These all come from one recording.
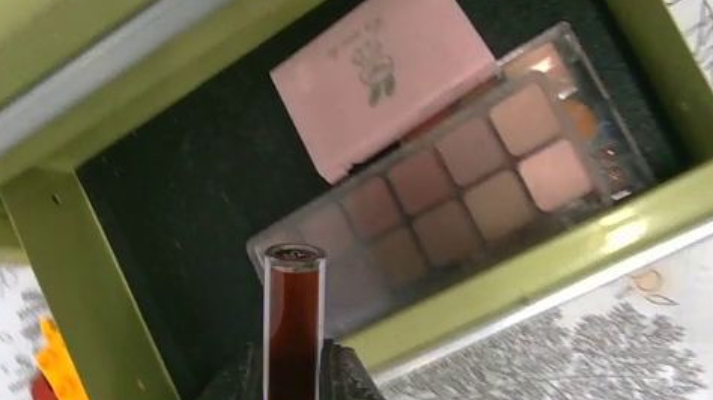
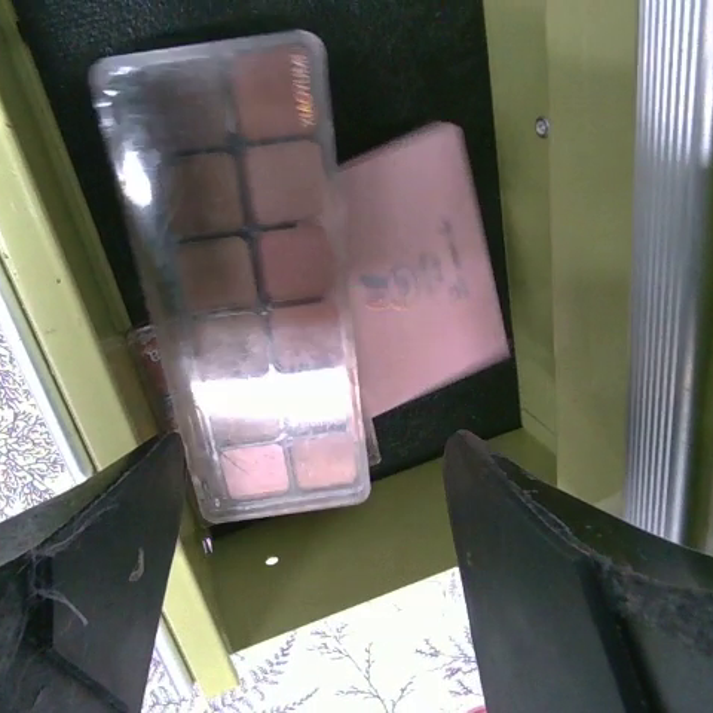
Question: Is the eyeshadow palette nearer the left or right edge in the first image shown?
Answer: right

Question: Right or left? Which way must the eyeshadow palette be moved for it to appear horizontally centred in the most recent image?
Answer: right

